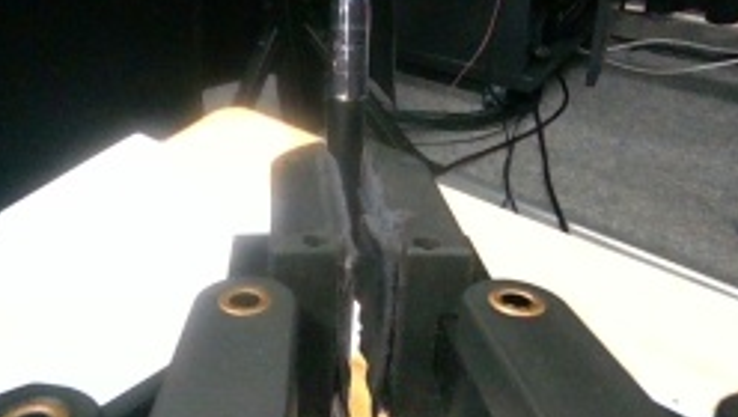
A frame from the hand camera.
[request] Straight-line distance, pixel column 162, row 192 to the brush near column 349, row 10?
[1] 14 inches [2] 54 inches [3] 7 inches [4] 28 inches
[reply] 1
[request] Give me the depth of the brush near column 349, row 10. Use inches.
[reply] 4 inches
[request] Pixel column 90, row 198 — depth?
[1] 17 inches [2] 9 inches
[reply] 1
